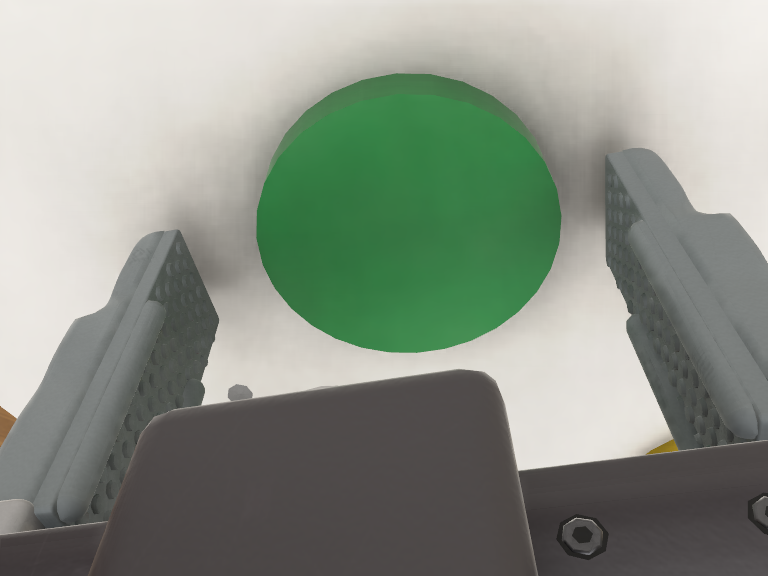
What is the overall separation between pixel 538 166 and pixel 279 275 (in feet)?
0.213

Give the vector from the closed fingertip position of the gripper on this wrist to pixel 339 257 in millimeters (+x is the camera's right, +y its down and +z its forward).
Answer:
(-13, 3, 2)

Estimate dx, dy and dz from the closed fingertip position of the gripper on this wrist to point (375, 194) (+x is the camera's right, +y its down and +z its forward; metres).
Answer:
(-0.005, -0.010, -0.008)

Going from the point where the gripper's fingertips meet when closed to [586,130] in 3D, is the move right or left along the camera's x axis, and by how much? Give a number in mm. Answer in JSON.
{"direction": "right", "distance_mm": 43}

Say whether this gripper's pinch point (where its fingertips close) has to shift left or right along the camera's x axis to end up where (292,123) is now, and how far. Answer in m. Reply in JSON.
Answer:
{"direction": "left", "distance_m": 0.023}

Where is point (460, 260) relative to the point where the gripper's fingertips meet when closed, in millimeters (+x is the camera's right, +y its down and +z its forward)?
(15, 4, 2)

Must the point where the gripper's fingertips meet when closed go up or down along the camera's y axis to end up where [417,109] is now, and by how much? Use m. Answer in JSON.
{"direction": "up", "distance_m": 0.026}

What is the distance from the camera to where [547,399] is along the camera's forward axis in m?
0.206

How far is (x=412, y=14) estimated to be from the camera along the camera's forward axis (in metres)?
0.138

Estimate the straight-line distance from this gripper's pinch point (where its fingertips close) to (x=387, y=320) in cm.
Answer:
2.3

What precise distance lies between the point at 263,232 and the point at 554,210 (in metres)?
0.066

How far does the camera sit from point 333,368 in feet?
0.650

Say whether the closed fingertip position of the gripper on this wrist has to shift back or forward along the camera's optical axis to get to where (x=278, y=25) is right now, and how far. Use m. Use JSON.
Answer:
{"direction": "back", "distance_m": 0.018}

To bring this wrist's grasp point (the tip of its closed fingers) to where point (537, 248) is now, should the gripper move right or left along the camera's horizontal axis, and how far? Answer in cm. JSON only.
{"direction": "right", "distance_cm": 3.3}

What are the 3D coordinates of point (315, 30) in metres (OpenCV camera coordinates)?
(-0.014, -0.053, 0.140)

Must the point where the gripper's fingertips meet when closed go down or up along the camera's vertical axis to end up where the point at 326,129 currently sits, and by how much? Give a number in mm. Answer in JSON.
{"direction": "up", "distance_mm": 22}

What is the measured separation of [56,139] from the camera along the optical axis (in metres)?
0.155

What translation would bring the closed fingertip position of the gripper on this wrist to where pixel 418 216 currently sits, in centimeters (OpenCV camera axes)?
(0.5, -0.6, -0.5)

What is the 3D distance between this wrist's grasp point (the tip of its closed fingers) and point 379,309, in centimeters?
2.0

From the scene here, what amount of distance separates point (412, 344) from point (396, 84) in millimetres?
67
